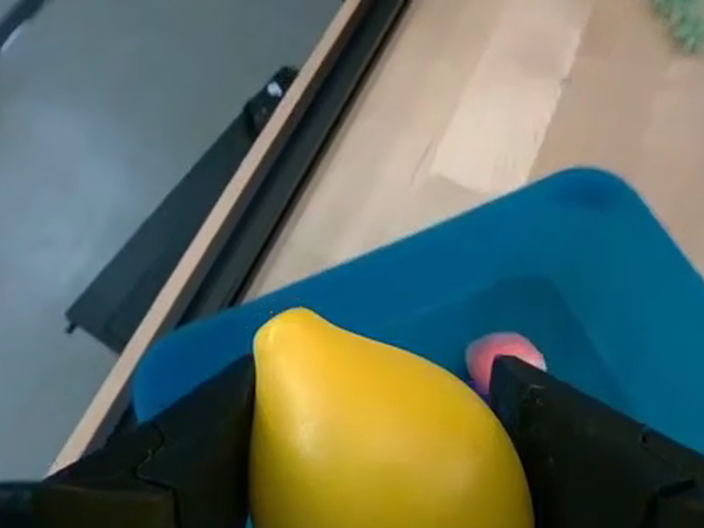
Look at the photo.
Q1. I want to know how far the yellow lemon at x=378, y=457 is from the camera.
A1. approx. 6.5 cm

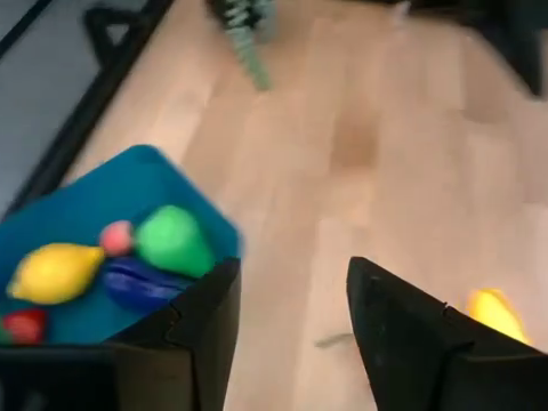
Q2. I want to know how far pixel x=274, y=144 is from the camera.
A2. approx. 37.2 cm

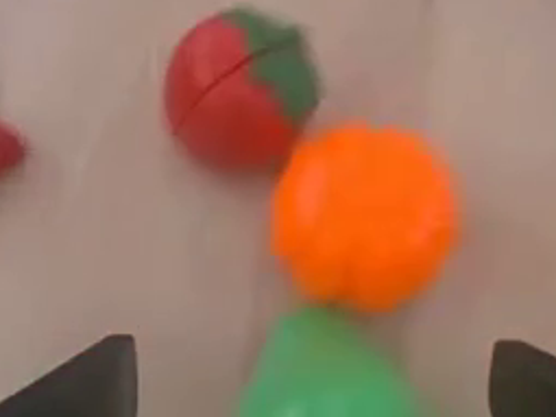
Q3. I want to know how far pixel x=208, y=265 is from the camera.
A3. approx. 22.2 cm

